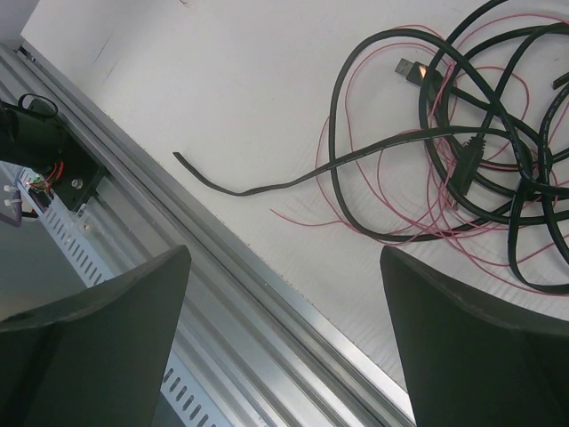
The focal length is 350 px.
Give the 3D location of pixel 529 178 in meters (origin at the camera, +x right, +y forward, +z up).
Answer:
(0.152, 0.214, 0.025)

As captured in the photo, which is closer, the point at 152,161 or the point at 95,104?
the point at 152,161

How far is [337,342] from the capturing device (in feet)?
0.93

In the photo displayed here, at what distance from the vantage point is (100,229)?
41.3 centimetres

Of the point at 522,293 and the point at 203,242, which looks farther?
the point at 203,242

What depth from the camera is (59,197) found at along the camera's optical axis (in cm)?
44.2

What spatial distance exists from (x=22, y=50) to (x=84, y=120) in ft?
0.82

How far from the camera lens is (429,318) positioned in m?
0.10

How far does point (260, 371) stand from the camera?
0.30m

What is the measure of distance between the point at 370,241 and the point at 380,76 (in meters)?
0.14

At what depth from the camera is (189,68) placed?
39.6 cm

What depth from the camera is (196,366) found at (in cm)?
33.0

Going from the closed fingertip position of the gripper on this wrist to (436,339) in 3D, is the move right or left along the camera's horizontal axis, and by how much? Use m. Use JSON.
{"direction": "right", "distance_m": 0.043}

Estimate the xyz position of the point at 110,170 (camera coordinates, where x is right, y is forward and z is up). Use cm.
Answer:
(-21.4, 42.2, 5.9)

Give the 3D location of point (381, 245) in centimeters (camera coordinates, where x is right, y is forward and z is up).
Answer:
(7.8, 28.0, -2.2)

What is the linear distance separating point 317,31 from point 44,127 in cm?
34.3

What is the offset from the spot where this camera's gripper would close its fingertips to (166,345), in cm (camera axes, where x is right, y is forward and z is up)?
(-4.1, -2.6, -2.8)

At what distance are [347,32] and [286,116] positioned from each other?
9.5cm

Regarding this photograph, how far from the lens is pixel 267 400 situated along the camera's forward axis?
0.974 ft

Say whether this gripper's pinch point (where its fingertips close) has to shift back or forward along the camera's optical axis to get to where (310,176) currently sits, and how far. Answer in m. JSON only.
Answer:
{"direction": "forward", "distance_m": 0.137}

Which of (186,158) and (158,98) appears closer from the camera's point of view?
(186,158)

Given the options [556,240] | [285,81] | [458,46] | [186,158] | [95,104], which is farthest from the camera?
[95,104]

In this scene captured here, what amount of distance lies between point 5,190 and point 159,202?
0.977 ft

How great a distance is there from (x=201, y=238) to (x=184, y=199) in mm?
50

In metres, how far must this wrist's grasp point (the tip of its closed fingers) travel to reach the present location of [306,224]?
0.16

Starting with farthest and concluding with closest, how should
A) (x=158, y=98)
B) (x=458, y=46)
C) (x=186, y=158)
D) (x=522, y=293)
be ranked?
(x=158, y=98) → (x=186, y=158) → (x=458, y=46) → (x=522, y=293)

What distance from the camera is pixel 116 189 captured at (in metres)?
0.41
